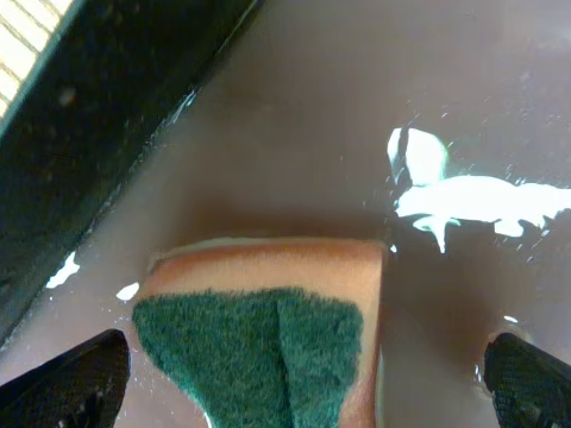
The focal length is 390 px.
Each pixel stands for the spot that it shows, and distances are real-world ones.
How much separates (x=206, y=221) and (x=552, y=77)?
0.289 feet

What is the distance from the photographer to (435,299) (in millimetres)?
98

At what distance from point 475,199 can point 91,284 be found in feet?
0.34

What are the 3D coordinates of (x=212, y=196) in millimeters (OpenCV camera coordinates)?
(-18, -4, 99)

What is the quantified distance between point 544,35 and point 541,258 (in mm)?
52

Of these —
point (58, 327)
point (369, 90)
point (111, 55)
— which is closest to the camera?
point (111, 55)

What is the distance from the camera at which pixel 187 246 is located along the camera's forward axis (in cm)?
10.3

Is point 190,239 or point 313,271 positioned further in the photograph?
point 190,239

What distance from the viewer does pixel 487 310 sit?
96 millimetres

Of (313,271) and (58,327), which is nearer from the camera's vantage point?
(313,271)

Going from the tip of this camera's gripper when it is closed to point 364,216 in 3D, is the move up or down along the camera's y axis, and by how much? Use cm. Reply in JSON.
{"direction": "up", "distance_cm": 3.3}

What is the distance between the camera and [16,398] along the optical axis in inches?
2.49

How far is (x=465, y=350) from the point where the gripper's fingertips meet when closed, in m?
0.04

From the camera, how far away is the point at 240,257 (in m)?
0.08

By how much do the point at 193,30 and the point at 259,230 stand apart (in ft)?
0.16

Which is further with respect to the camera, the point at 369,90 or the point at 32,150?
the point at 369,90

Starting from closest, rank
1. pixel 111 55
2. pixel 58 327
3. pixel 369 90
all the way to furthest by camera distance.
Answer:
pixel 111 55 → pixel 369 90 → pixel 58 327

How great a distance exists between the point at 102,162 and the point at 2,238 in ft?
0.08

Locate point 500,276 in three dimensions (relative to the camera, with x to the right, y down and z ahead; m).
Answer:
(0.054, 0.016, 0.094)

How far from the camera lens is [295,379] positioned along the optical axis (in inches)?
2.99

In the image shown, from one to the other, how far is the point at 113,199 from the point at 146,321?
0.04 meters

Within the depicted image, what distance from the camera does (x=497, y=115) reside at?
8.5 centimetres

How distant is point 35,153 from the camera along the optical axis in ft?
0.22

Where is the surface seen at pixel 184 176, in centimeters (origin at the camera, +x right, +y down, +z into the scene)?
(-2.5, -0.9, 9.9)

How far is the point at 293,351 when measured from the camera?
0.244 feet

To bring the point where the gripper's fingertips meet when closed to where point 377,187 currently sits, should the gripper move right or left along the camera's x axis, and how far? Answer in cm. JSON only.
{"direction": "right", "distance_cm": 1.7}

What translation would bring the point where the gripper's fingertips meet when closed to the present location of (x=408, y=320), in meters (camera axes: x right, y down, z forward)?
(0.028, -0.006, 0.005)
